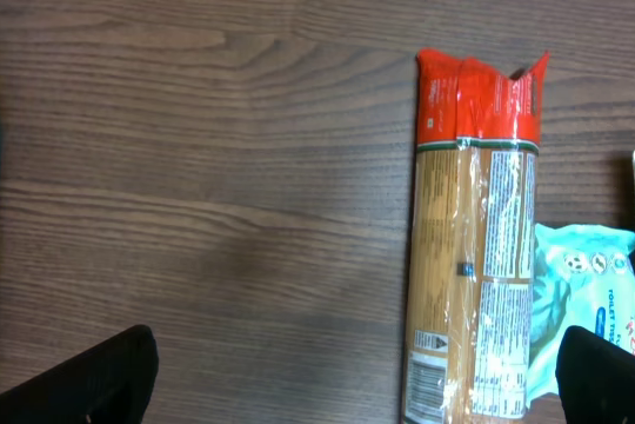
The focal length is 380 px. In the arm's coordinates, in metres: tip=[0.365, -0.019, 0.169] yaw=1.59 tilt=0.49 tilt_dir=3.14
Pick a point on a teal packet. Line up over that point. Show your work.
Teal packet: at (586, 295)
Where the gripper would land: (347, 268)
Gap right in the picture ≈ 0.152 m
Gap up in the picture ≈ -0.013 m
Picture right, in the arm's axes = (cos(yaw), sin(yaw)) = (cos(1.59), sin(1.59)) = (-0.019, 1.000)
Picture up, in the arm's axes = (-sin(yaw), cos(yaw)) = (-1.000, -0.019)
Move = gap right · picture right + gap up · picture up = 0.152 · (-0.019, 1.000) + (-0.013) · (-1.000, -0.019) = (0.010, 0.152) m
Target = tip + move = (0.365, -0.019) + (0.010, 0.152) = (0.375, 0.133) m
Distance to move = √(0.010² + 0.152²) = 0.152 m
Lined up already (within 0.02 m)? 0.152 ≥ 0.02, so no
